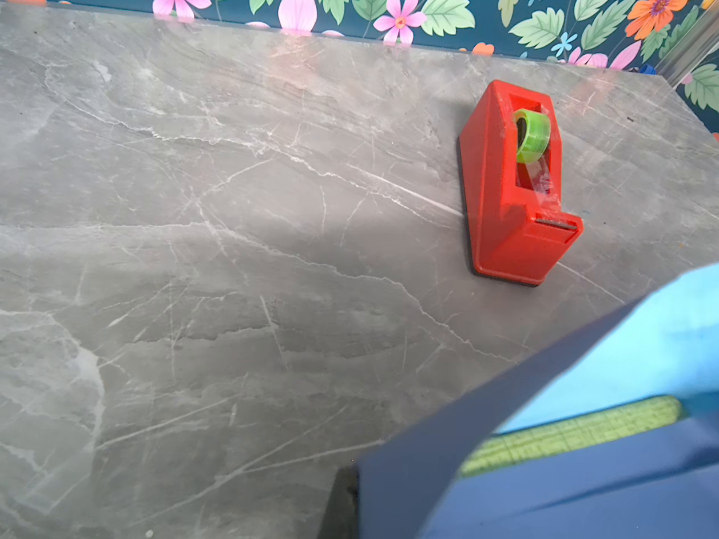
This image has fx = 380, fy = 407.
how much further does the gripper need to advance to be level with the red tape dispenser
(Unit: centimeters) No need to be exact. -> 22
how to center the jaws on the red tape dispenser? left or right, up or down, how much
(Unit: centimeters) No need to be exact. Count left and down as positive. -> (-12, 0)
